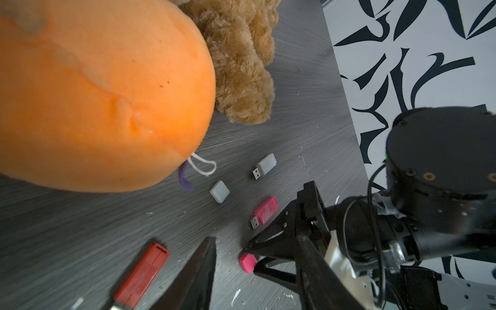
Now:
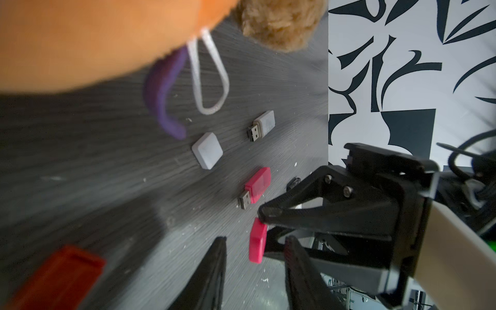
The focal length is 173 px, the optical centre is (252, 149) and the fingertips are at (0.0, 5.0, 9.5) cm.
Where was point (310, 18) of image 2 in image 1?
[261, 108]
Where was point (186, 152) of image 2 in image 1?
[207, 194]
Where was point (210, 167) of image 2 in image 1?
[221, 201]
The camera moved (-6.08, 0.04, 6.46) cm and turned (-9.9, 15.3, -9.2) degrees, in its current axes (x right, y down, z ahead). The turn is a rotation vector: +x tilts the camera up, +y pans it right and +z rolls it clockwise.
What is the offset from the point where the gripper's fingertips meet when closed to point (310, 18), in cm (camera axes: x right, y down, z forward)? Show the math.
Same point in image 1: (261, 108)
Lens distortion: small
Corrected for the turn = (261, 108) rotated by (9.9, -15.3, 9.2) degrees = (223, 72)
Parallax in x = 223 - 310 = -87 px
Pixels from centre = 223 - 252 = -29 px
Depth = (focal length × move right - pixels from centre × move ahead) / parallax = (173 × (-6.08) - (-29) × 6.46) / (-87) = (-1051.84 - (-187.34)) / (-87) = -864.5 / (-87) = 9.9 cm
Right of the camera ≈ 3.3 cm
Down from the camera ≈ -7.0 cm
Offset = (right, down, depth) - fingertips = (3.3, -7.0, 9.9) - (0.0, 5.0, 9.5) = (3.3, -12.0, 0.4) cm
If I closed now, would that point be between the fingertips? no
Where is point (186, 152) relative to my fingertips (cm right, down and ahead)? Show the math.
Same point in image 1: (207, 194)
Lens distortion: small
Corrected for the turn = (207, 194) rotated by (9.9, -15.3, 9.2) degrees = (150, 154)
Parallax in x = 150 - 186 = -36 px
Pixels from centre = 150 - 252 = -102 px
Depth = (focal length × move right - pixels from centre × move ahead) / parallax = (173 × (-6.08) - (-102) × 6.46) / (-36) = (-1051.84 - (-658.92)) / (-36) = -392.92 / (-36) = 10.9 cm
Right of the camera = (x - centre x) × depth / focal length = (186 - 252) × 10.9 / 173 = -4.2 cm
Down from the camera = (y - centre y) × depth / focal length = (152 - 149) × 10.9 / 173 = 0.2 cm
Offset = (right, down, depth) - fingertips = (-4.2, 0.2, 10.9) - (0.0, 5.0, 9.5) = (-4.2, -4.8, 1.4) cm
If I closed now, would that point be between the fingertips? no
